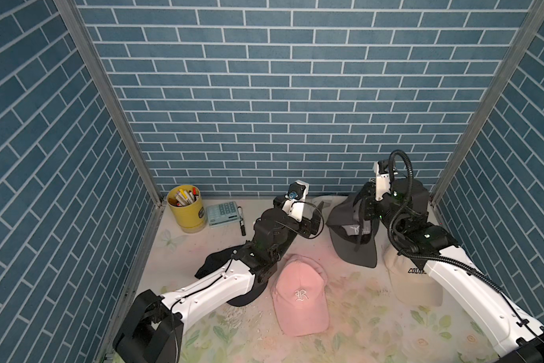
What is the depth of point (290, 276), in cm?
92.5
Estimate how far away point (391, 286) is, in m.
0.98
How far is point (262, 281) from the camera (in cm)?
61.6
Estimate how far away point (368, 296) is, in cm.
95.4
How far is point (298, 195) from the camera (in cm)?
64.3
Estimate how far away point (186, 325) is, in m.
0.47
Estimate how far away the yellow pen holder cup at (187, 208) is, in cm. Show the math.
Edges: (187, 184), (187, 232)
True span ≈ 17.8 cm
Span in pixels = 232 - 184 = 48 px
Focal length ≈ 290 px
Depth = focal length × true span / span in pixels = 290 × 17.8 / 48 = 107.5 cm
